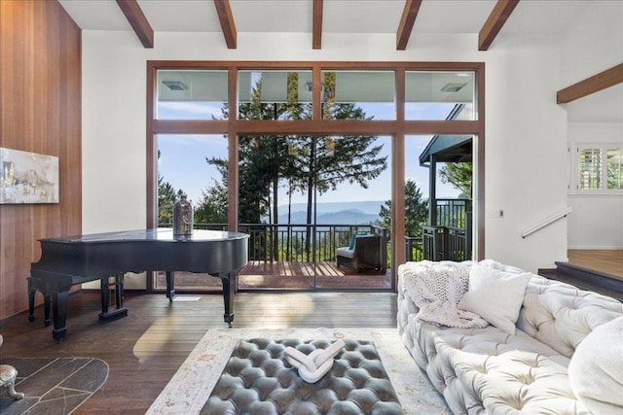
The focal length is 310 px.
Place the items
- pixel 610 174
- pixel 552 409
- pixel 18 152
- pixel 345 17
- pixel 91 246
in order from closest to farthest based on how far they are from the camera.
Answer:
pixel 552 409
pixel 91 246
pixel 18 152
pixel 345 17
pixel 610 174

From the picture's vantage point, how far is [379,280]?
480cm

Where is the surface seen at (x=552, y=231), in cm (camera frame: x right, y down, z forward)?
(351, 35, 453)

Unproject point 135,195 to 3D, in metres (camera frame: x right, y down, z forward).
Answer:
(-2.54, -0.17, 4.49)

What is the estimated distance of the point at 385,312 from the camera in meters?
3.75

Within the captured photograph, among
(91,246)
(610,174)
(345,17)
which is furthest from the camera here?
(610,174)

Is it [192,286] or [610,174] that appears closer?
[192,286]

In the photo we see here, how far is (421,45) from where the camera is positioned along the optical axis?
4.52 m

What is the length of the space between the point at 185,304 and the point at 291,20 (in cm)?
411

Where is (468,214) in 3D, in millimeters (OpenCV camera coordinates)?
(2402, 104, 4742)

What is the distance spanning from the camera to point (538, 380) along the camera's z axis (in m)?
1.54

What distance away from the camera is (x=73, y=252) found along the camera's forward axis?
2.84 m

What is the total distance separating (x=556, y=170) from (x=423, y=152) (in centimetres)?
190

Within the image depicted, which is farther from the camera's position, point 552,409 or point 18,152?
point 18,152

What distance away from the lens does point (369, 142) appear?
4.68 meters

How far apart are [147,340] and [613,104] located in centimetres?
745

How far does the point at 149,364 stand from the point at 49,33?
4278mm

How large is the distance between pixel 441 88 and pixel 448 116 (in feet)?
1.43

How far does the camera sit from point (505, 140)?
4.52 metres

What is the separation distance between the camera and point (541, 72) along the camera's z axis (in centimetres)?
450

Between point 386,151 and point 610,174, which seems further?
point 610,174

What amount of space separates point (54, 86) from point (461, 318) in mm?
5349

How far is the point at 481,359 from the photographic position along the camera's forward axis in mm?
1749
